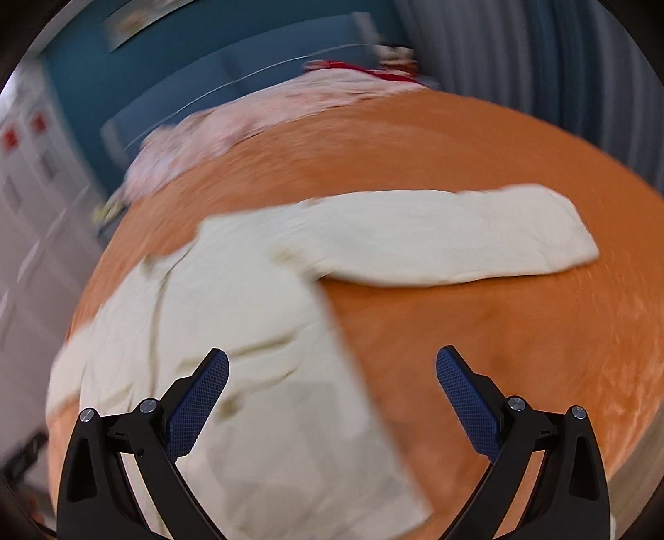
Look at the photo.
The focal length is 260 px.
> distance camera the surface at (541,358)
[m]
0.174 metres
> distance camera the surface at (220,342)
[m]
0.273 metres
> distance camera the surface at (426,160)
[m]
0.473 metres
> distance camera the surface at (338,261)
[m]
0.282 metres
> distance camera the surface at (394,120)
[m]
0.718 metres
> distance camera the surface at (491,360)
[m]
0.194 metres
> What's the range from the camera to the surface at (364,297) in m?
0.283 metres
